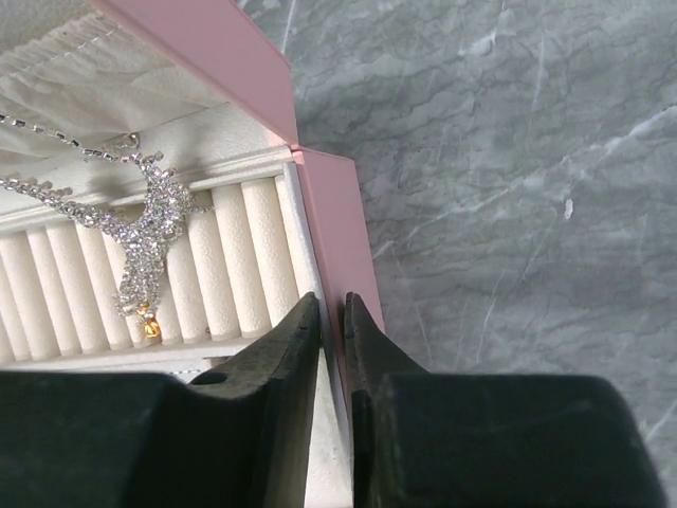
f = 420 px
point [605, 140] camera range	18.0 cm
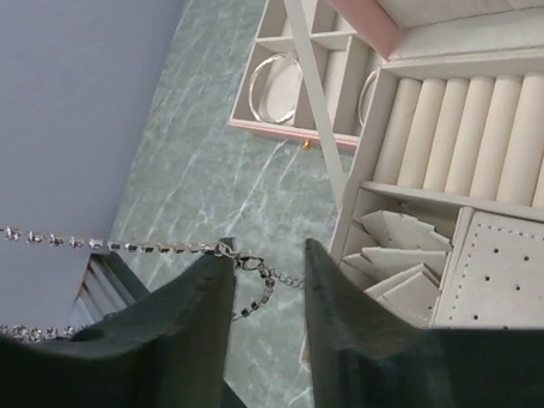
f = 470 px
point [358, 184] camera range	24.8 cm
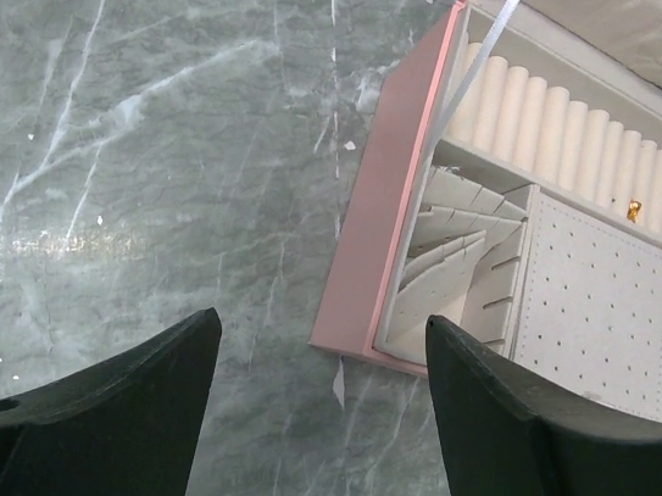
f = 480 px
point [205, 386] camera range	13.7 cm
